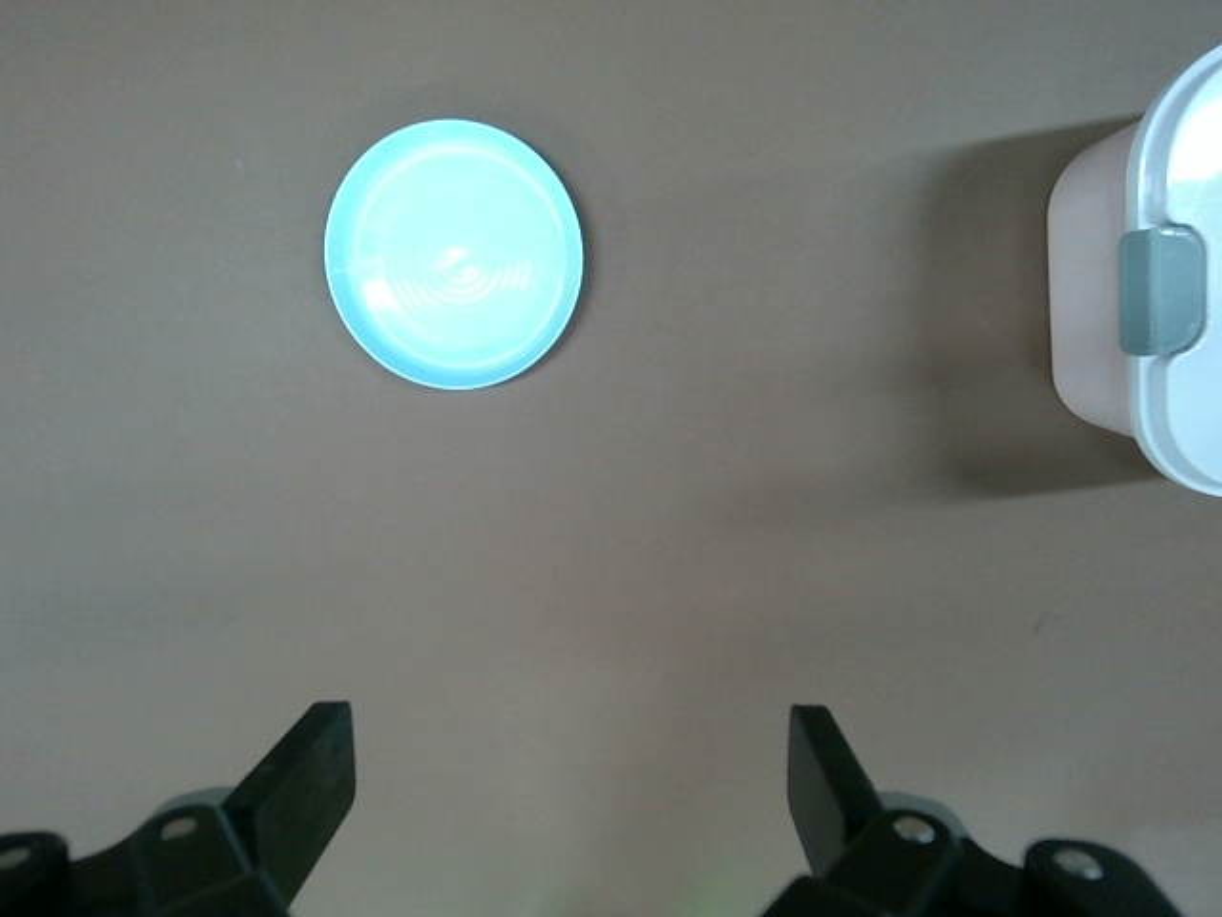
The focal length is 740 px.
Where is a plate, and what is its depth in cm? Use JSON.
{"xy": [451, 247], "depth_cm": 53.3}
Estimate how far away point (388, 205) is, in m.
0.528
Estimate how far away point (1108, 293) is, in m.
0.427
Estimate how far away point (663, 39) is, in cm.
50.8
